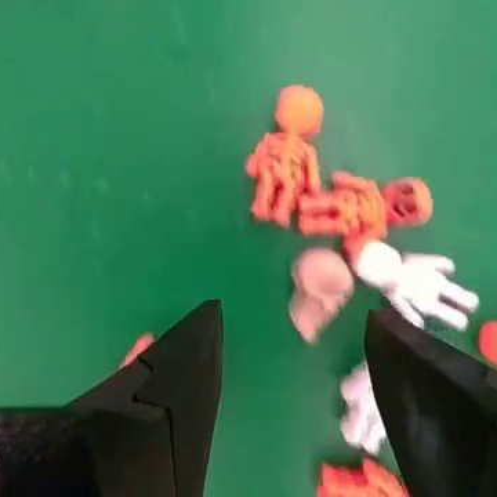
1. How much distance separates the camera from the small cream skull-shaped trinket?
4.9 inches
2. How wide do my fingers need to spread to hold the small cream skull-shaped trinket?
0.9 inches
